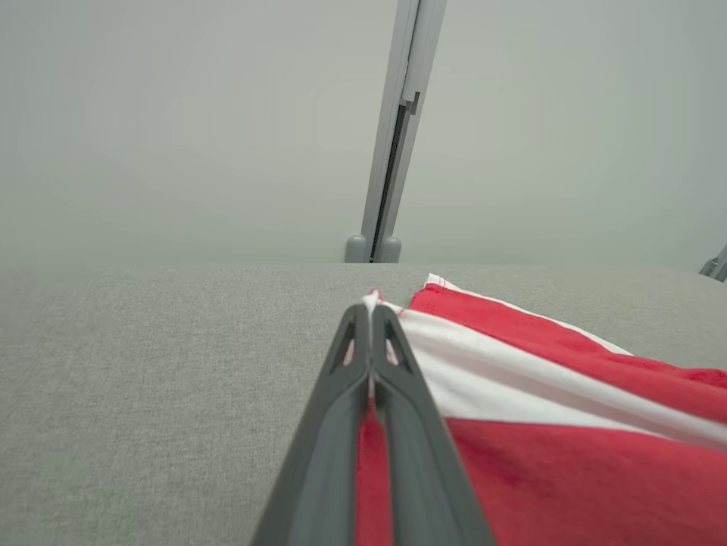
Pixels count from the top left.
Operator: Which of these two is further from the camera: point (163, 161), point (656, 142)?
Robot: point (656, 142)
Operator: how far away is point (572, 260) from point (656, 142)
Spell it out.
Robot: thirty centimetres
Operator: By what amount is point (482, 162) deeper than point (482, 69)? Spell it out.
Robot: nine centimetres
